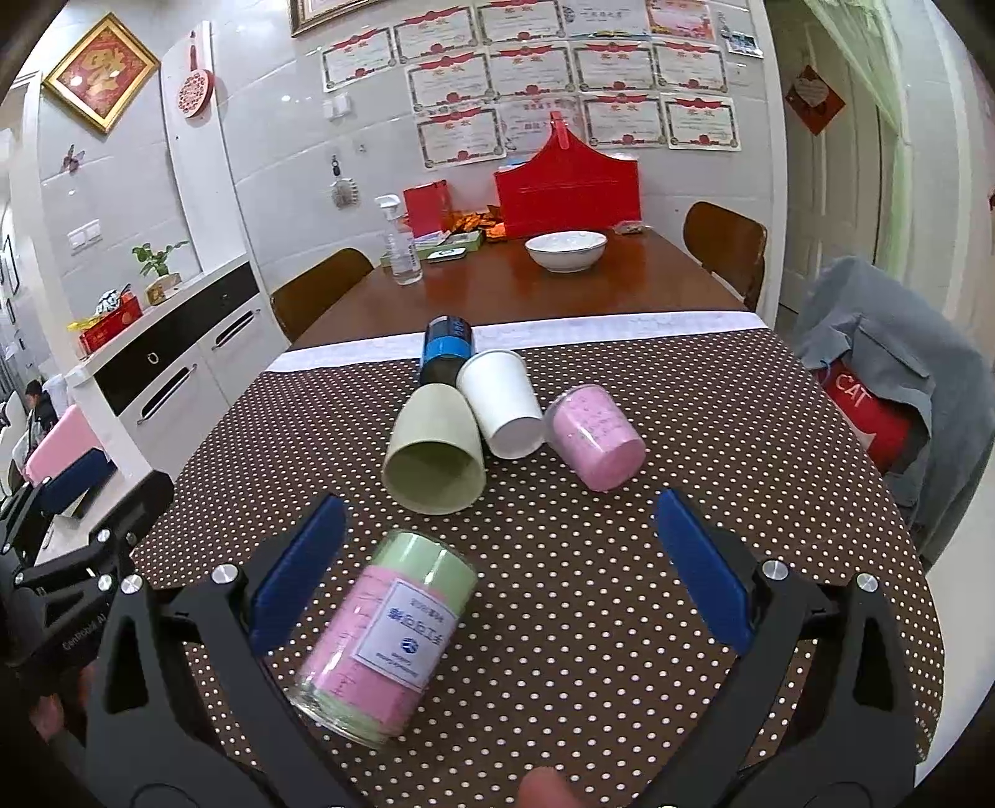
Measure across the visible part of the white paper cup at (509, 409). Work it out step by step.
Real size ≈ 10.6 cm
Edge pixels: (479, 353), (532, 452)
Size in pixels = √((532 − 479)² + (452 − 353)²) = 112 px
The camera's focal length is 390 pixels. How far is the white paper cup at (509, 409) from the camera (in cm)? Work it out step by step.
Distance from the camera = focal length × real size / size in pixels = 390 × 10.6 / 112 = 36.9 cm
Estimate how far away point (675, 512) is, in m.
0.095
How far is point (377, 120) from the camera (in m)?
1.026
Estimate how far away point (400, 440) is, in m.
0.275
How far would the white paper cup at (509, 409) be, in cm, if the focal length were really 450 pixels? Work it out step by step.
Distance from the camera = focal length × real size / size in pixels = 450 × 10.6 / 112 = 42.6 cm
